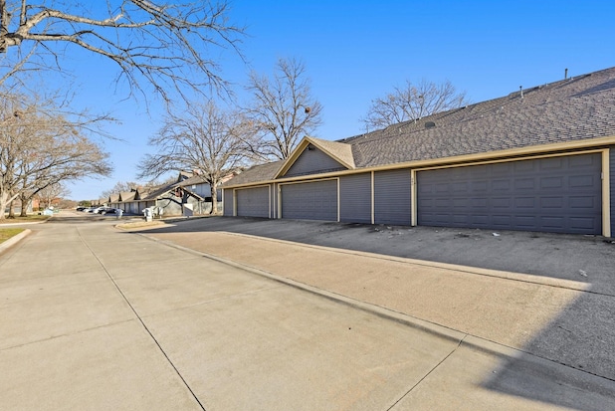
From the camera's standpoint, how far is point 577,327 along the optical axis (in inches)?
128

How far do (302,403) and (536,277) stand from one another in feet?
16.1

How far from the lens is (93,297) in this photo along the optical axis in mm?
4883

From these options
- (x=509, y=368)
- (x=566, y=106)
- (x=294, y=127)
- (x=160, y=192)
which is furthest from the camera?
(x=160, y=192)

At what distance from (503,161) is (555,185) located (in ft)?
5.19

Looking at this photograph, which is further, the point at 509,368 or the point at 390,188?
the point at 390,188

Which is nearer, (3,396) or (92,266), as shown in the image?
(3,396)

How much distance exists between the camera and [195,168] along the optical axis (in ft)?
99.6

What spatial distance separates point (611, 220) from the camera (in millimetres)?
7504

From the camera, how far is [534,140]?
869 cm

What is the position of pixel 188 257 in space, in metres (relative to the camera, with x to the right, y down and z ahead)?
(-3.48, 1.51, 8.37)

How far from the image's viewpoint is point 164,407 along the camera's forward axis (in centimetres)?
219

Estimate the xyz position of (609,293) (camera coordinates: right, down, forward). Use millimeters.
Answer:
(4405, 1277, 4106)

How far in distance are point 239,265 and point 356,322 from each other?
13.6 feet

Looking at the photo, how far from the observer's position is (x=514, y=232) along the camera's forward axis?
351 inches

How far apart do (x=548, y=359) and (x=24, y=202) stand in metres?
50.7

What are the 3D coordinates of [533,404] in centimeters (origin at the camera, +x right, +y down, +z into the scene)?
(170, 150, 212)

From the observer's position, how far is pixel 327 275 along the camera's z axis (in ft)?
19.4

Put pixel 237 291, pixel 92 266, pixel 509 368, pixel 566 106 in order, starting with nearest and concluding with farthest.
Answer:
1. pixel 509 368
2. pixel 237 291
3. pixel 92 266
4. pixel 566 106

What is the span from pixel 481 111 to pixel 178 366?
17552mm

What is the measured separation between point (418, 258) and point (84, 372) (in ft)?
20.7

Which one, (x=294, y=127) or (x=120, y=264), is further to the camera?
(x=294, y=127)

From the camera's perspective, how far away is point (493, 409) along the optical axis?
6.84 ft
